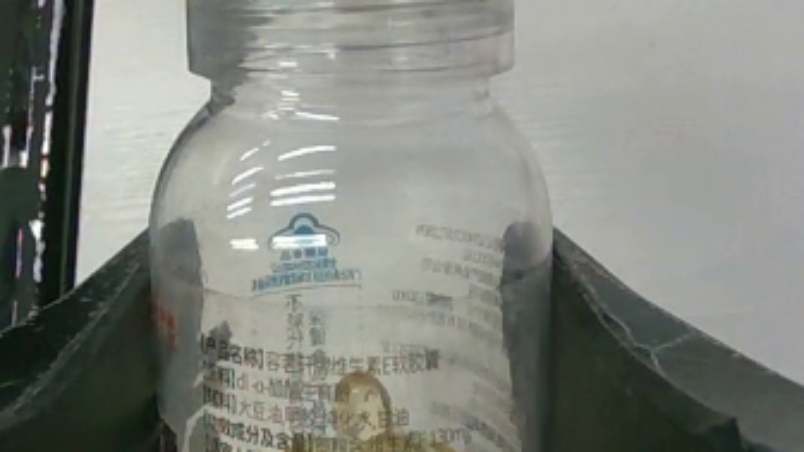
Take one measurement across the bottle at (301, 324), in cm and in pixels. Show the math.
Physical size ≈ 4.7 cm
Edge pixels: (156, 324), (546, 324)
Size in pixels = 546 - 156 = 390 px
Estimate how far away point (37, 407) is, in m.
0.077
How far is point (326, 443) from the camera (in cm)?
9.8
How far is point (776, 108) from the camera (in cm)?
33.5
